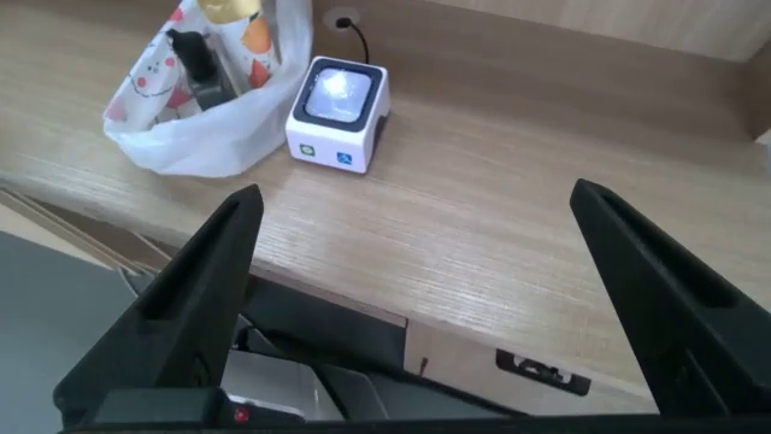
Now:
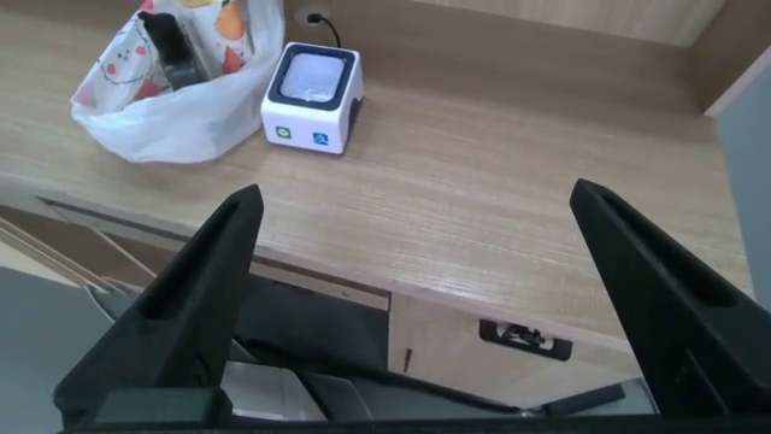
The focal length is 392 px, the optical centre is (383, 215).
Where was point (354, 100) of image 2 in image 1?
[380, 118]
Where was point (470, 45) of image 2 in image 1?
[504, 56]
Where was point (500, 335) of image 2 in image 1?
[517, 364]
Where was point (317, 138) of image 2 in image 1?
[341, 157]
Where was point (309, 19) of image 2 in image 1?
[337, 24]
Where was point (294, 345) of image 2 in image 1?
[313, 338]
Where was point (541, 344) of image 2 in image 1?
[559, 379]
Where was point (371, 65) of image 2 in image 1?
[400, 76]
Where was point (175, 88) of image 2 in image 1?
[202, 108]
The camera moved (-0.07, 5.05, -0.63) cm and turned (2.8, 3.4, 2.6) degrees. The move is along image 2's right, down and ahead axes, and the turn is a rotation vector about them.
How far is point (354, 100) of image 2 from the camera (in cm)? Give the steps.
Match in image 1: (380, 118)
Lens distortion: small
Without the rotation = (380, 118) rotated by (-2.8, -3.4, -2.6) degrees = (353, 139)
Shift in y = 139 − 100 = 39 px
Pixels from centre = 139 − 215 = -76 px
Depth = (focal length × move down − pixels from centre × move ahead) ÷ shift = (392 × 5.05 − (-76) × (-0.63)) ÷ 39 = (1979.6 − 47.88) ÷ 39 = 1931.72 ÷ 39 = 49.5 cm
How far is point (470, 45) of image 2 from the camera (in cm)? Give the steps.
Match in image 1: (504, 56)
Lens distortion: small
Without the rotation = (504, 56) rotated by (-2.8, -3.4, -2.6) degrees = (470, 76)
Shift in y = 76 − 45 = 31 px
Pixels from centre = 76 − 215 = -139 px
Depth = (focal length × move down − pixels from centre × move ahead) ÷ shift = (392 × 5.05 − (-139) × (-0.63)) ÷ 31 = (1979.6 − 87.57) ÷ 31 = 1892.03 ÷ 31 = 61.0 cm
